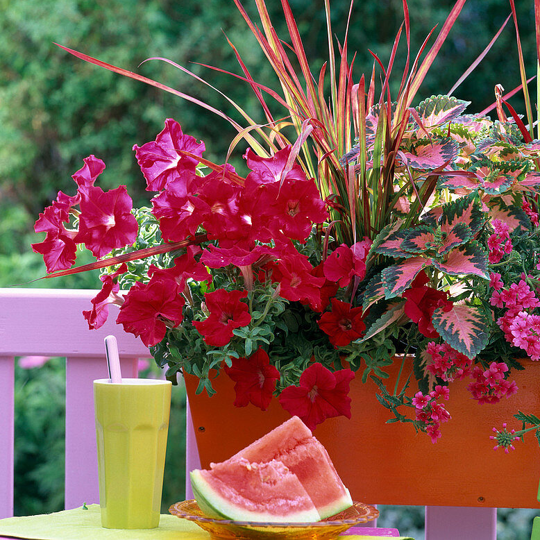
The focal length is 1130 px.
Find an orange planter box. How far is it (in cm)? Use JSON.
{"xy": [411, 451], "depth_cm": 145.5}
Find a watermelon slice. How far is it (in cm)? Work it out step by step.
Location: (273, 479)
Edge pixels: (193, 488), (337, 473)
Span in the image = sqrt((337 - 193)^2 + (488 - 473)^2) = 145 px
Physical span ≈ 16.2 cm
Depth = focal length * physical span / span in the image = 1130 * 16.2 / 145 = 126.2 cm
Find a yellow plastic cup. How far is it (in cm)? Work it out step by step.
Location: (131, 450)
Edge pixels: (130, 529), (132, 379)
Span in the image = sqrt((132 - 130)^2 + (529 - 379)^2) = 150 px
Physical span ≈ 17.1 cm
Depth = focal length * physical span / span in the image = 1130 * 17.1 / 150 = 128.8 cm
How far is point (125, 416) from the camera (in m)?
1.278
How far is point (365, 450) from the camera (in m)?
1.450
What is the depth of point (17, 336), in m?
1.608
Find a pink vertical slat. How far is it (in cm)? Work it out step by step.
Location: (81, 432)
Edge pixels: (76, 507), (84, 358)
Span in the image = sqrt((84 - 76)^2 + (507 - 358)^2) = 149 px
Physical span ≈ 21.3 cm
Depth = focal length * physical span / span in the image = 1130 * 21.3 / 149 = 161.5 cm
